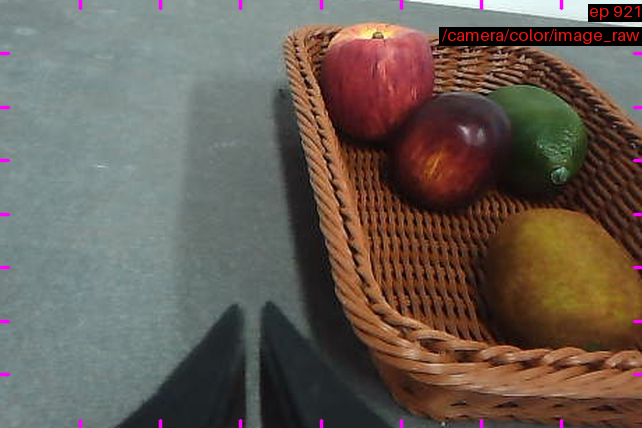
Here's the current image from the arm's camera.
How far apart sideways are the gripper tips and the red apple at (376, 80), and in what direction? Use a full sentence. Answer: I need to move sideways to line up with the red apple at (376, 80), and the move is 2.8in right.
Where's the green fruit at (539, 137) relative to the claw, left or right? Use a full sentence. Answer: In the photo, the green fruit at (539, 137) is found to the right of the gripper.
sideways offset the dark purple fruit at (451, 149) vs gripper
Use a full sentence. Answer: The lateral shift required before the jaws line up with the dark purple fruit at (451, 149) is 4.0in right.
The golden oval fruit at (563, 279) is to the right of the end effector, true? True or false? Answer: true
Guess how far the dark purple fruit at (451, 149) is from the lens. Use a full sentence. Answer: In camera coordinates, the dark purple fruit at (451, 149) has a depth of 12.8in.
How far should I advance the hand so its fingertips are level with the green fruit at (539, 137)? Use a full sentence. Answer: Along the tool axis, the green fruit at (539, 137) sits beyond the tool tip by 9.1in.
